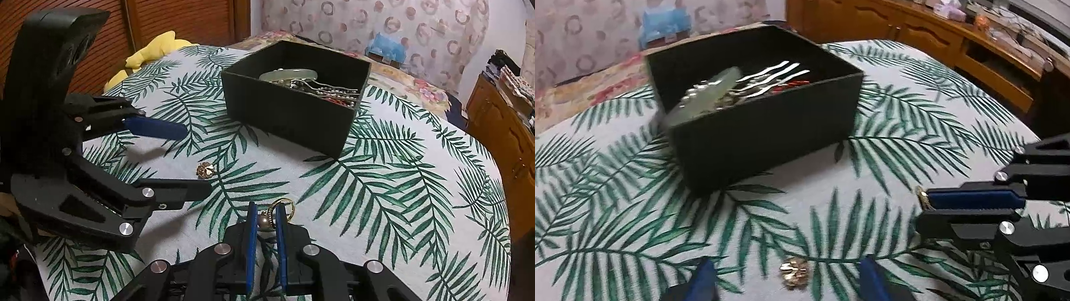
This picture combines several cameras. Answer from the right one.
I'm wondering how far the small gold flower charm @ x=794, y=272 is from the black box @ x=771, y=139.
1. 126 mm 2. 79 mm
2
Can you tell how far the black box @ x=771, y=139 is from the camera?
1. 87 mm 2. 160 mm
2
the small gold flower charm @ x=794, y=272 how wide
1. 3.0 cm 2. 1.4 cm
2
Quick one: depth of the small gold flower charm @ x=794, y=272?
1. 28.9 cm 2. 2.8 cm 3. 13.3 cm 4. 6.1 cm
3
